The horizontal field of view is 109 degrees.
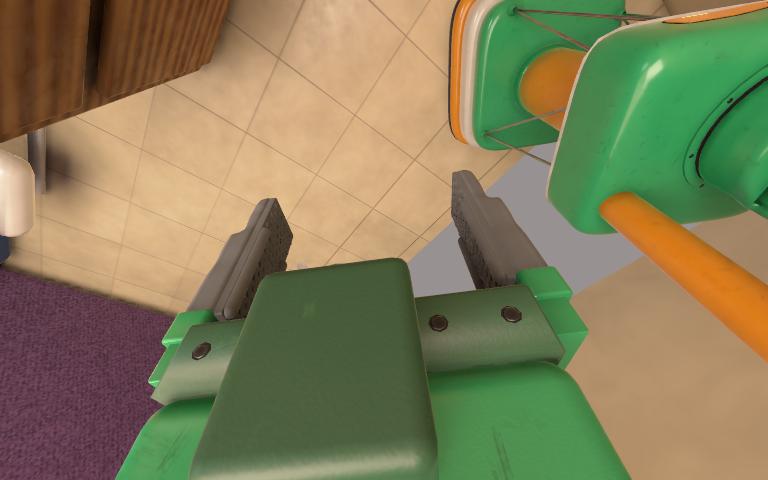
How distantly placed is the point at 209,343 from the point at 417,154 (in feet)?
4.20

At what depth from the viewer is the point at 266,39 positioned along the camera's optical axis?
3.174 ft

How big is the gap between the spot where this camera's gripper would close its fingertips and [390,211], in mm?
1309

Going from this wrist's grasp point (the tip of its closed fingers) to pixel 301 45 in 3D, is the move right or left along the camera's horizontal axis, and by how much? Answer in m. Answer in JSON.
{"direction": "left", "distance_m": 0.285}

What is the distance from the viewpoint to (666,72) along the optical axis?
1.033 feet

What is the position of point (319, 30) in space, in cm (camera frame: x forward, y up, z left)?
(95.9, 72.8, 22.4)

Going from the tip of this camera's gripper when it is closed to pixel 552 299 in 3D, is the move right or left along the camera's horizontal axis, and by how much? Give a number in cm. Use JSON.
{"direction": "right", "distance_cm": 5.9}

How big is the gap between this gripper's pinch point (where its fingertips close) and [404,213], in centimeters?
132.6

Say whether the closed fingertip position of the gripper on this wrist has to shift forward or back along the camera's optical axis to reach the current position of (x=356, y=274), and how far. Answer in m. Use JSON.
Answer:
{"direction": "back", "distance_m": 0.103}

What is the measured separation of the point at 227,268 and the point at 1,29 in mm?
538

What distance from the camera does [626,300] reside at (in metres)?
1.74

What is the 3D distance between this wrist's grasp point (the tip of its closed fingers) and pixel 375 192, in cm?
124.4

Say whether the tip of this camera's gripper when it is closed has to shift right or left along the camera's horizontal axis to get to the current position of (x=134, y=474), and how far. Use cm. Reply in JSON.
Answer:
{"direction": "left", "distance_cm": 3.7}

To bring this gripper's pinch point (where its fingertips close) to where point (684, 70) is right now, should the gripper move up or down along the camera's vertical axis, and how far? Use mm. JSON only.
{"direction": "up", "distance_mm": 173}

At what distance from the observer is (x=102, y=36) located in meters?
0.51

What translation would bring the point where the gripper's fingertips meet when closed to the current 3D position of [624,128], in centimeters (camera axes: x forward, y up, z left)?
(20.2, 12.6, -32.3)

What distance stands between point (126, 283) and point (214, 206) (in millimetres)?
917

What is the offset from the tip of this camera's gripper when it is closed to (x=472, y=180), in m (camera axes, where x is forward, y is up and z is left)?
(-0.022, 0.010, -0.053)

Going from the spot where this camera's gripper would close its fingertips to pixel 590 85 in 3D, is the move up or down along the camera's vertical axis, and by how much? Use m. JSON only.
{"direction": "up", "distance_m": 0.201}

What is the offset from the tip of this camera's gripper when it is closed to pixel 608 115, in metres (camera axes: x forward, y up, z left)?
(0.212, 0.147, -0.310)
